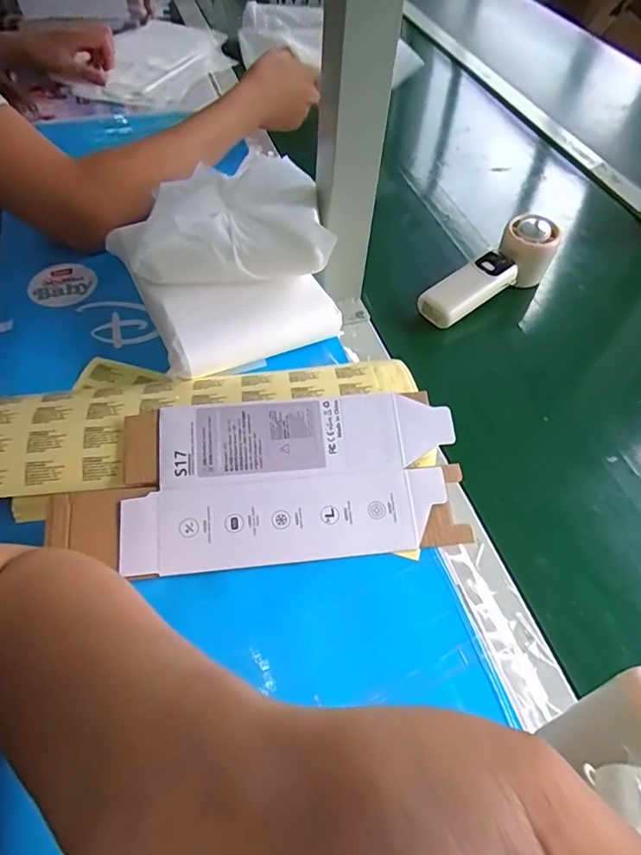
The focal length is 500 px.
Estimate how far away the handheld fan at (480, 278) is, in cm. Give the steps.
Opposite edges: (433, 325), (556, 223)
Physical span ≈ 16.3 cm
Span in pixels = √((556 - 433)² + (325 - 223)²) = 160 px
Depth = focal length · physical span / span in pixels = 500 · 16.3 / 160 = 50.9 cm
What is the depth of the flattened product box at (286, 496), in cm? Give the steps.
Opposite edges: (122, 502), (445, 481)
Physical span ≈ 22.9 cm
Span in pixels = √((445 - 122)² + (502 - 481)²) = 324 px
Depth = focal length · physical span / span in pixels = 500 · 22.9 / 324 = 35.3 cm
